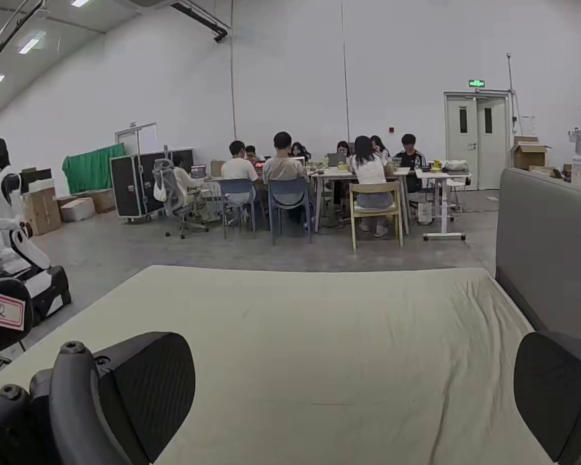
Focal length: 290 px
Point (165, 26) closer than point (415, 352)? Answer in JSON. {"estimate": false}
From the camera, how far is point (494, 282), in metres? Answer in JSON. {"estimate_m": 1.06}
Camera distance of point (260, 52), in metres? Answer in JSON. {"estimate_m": 5.50}
